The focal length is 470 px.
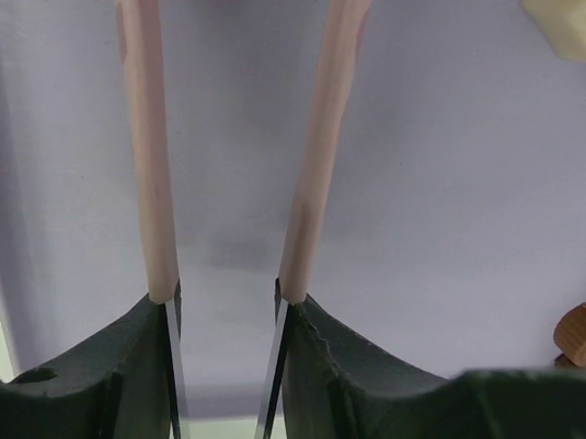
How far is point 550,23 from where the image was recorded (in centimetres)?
13.1

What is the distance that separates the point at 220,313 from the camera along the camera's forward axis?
0.18m

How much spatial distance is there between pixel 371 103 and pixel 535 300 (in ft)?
0.46

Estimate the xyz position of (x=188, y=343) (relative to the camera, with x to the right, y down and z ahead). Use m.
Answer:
(-0.042, 0.050, 0.187)

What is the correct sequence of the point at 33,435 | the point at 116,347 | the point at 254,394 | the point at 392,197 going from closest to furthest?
the point at 33,435 < the point at 116,347 < the point at 392,197 < the point at 254,394

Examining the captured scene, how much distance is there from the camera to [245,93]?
127mm

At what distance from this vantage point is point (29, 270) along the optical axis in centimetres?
14.5

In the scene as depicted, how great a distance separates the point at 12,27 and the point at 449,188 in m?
0.14

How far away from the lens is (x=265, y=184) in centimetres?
14.8

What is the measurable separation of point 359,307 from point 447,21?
11.2 centimetres

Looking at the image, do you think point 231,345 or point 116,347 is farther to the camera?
point 231,345

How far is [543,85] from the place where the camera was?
15.1 centimetres

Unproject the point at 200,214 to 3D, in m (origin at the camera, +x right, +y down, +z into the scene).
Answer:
(-0.030, -0.002, 0.148)

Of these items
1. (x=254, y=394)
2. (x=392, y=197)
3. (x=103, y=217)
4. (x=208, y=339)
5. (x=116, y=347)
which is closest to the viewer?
(x=116, y=347)

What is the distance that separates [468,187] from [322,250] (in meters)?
0.05

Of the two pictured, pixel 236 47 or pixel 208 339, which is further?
pixel 208 339

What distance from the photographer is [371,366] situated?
8.0cm

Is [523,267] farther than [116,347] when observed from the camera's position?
Yes

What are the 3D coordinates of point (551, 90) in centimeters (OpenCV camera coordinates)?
(7.6, -3.9, 15.3)

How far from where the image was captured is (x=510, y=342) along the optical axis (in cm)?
24.3

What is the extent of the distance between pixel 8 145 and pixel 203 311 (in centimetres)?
9.1

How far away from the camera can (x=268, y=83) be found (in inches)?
5.01

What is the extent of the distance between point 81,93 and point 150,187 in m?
0.03
